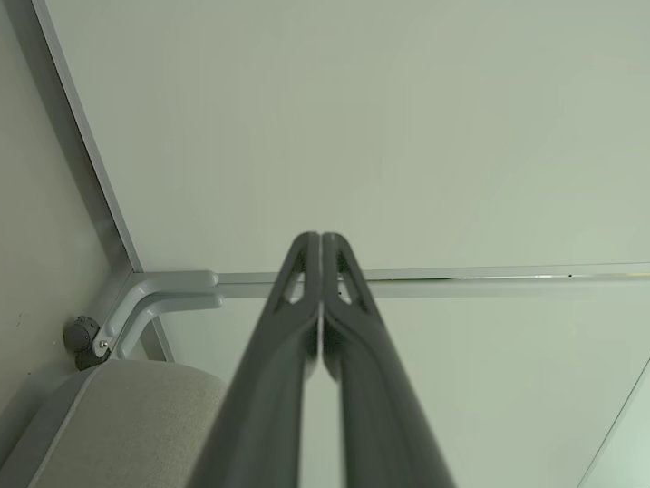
| the spot at (541, 441) vs the spot at (573, 329) nearer | spot at (573, 329) |
| camera-to-spot at (211, 57) distance (m) | 0.668 |
| nearer item, the spot at (562, 459) vs the spot at (491, 137) | spot at (491, 137) |
